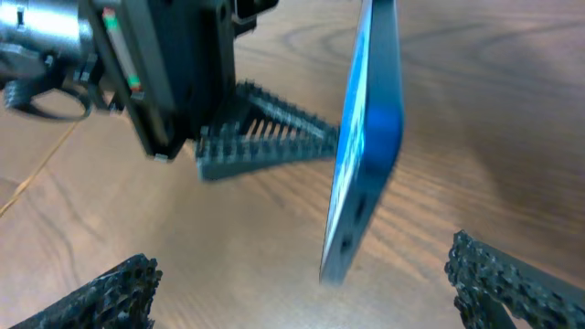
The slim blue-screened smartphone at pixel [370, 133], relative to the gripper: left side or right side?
right

